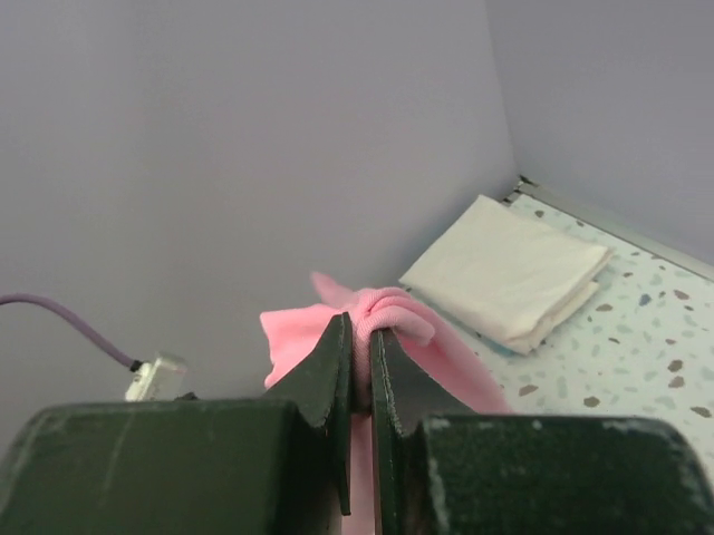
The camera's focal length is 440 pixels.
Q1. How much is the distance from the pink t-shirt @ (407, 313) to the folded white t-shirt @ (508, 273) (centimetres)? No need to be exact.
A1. Approximately 58 centimetres.

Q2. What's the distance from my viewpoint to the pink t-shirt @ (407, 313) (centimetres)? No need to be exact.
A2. Approximately 14 centimetres.

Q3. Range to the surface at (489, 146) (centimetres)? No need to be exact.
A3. Approximately 80 centimetres.

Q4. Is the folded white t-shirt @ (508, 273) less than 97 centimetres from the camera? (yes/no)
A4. Yes.

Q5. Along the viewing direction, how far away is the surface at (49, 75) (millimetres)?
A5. Approximately 431 millimetres.

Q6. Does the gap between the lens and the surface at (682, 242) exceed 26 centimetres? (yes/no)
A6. Yes.

